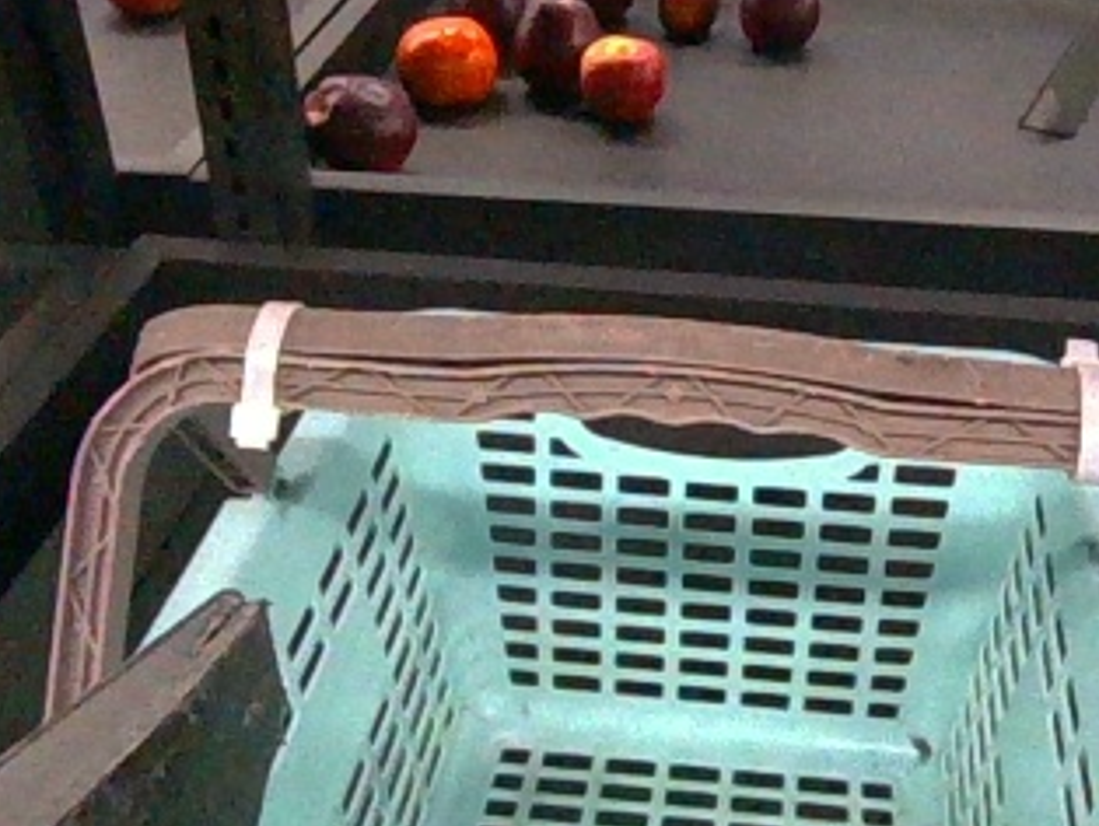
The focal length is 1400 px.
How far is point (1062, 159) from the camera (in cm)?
114.8
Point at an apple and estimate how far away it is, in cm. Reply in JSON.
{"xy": [621, 71], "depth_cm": 117.8}
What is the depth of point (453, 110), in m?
1.215
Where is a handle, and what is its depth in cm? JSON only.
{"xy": [901, 404], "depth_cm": 32.5}
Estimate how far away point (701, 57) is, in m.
1.340
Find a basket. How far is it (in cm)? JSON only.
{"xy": [736, 806], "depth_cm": 58.0}
